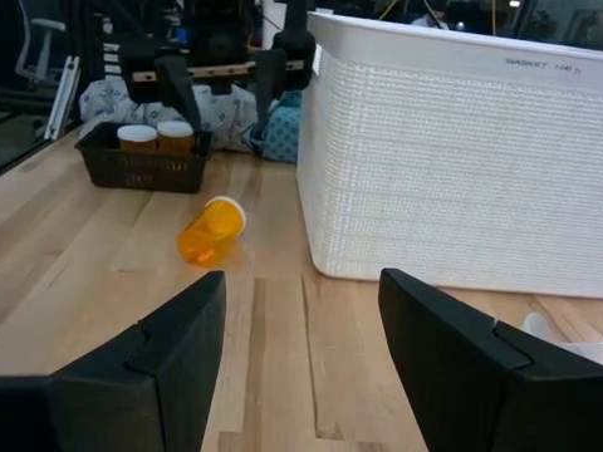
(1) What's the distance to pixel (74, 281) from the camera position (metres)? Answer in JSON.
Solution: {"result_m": 0.330}
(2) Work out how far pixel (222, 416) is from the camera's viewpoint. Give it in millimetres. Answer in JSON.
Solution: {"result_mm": 251}
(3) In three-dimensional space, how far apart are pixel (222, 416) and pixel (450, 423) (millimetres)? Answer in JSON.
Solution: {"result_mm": 208}
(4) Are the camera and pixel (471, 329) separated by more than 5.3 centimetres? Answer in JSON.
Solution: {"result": true}
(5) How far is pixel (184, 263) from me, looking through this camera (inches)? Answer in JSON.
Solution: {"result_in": 14.9}
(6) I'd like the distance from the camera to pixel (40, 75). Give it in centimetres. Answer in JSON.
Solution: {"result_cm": 266.5}
